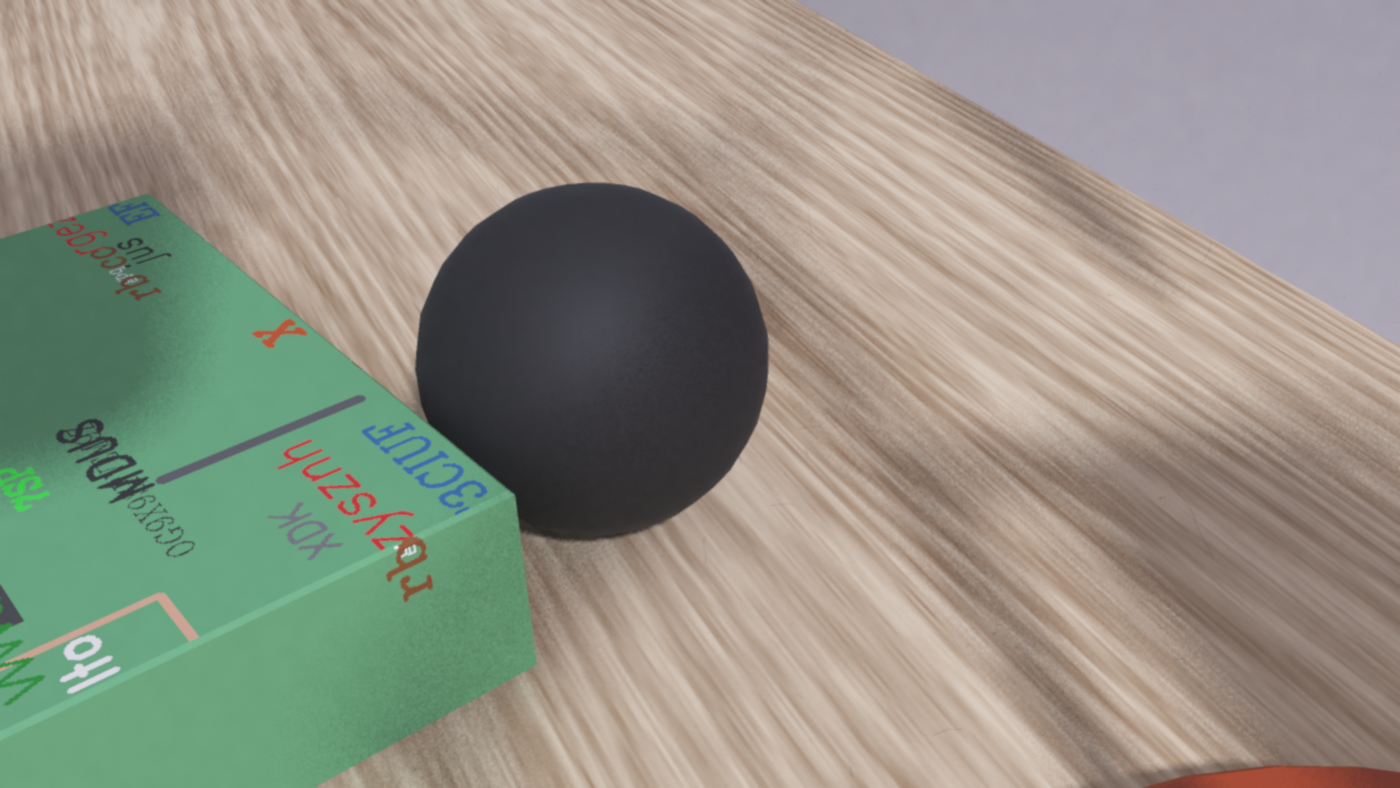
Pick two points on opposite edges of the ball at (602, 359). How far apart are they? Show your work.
Physical size ≈ 6.4 cm
Opposite edges: (475, 225), (718, 482)
Size in the image = √((718 − 475)² + (482 − 225)²) = 354 px
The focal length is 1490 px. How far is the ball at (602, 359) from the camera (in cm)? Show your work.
Depth = focal length × physical size ÷ size in the image = 1490 × 6.4 ÷ 354 = 26.9 cm
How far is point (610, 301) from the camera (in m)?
0.252
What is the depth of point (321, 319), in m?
0.369
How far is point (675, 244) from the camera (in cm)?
26.3
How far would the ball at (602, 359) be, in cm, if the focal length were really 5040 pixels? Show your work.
Depth = focal length × physical size ÷ size in the image = 5040 × 6.4 ÷ 354 = 91.1 cm
